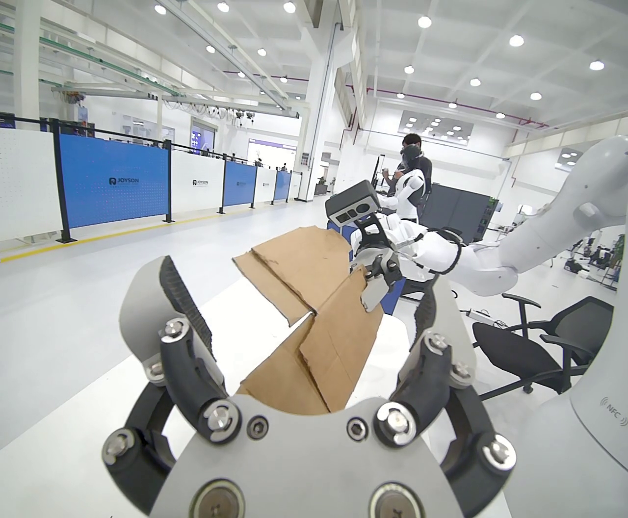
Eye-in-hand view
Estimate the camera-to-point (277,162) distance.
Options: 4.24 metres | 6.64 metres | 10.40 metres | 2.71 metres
6.64 metres
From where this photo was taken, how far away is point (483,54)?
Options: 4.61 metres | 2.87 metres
4.61 metres
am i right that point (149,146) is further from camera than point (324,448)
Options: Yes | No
Yes
